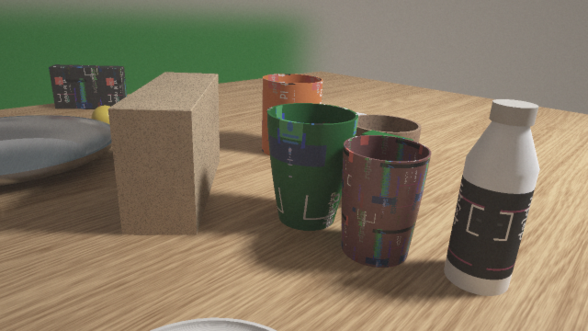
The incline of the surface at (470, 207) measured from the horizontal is 90 degrees.
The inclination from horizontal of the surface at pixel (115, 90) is 90 degrees.
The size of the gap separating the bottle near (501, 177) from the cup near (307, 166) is 101 millimetres.
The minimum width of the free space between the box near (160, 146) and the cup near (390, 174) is 130 millimetres.
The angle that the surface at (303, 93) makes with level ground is 90 degrees.
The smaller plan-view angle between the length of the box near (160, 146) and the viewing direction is 4 degrees.
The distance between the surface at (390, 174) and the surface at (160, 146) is 196 millimetres.
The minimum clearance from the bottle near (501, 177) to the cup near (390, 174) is 26 millimetres.
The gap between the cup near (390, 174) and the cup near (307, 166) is 5 millimetres.
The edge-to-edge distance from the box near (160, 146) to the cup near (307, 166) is 64 millimetres.
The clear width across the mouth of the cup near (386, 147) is 70 millimetres.
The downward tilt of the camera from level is 20 degrees.
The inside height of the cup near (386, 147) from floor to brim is 96 millimetres.
